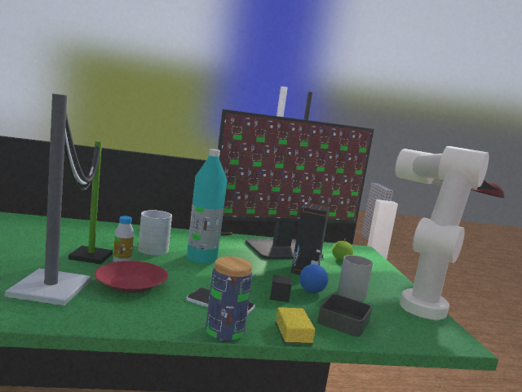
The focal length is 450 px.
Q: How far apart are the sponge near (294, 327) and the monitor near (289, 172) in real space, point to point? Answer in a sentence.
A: Measured point to point, the sponge near (294, 327) and the monitor near (289, 172) are 0.62 metres apart.
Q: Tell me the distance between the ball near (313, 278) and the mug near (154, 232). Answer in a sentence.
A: The distance of the ball near (313, 278) from the mug near (154, 232) is about 0.45 metres.
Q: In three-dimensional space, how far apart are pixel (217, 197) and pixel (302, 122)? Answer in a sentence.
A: The vector from pixel (217, 197) to pixel (302, 122) has a length of 0.37 metres.
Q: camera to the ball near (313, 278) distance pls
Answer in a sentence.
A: The distance from the camera to the ball near (313, 278) is 1.11 metres.
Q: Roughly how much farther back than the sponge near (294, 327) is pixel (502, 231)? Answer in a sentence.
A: The depth of pixel (502, 231) exceeds that of the sponge near (294, 327) by 5.15 metres.
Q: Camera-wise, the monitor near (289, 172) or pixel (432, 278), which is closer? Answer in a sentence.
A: Depth-wise, of the monitor near (289, 172) and pixel (432, 278), the nearer is pixel (432, 278).
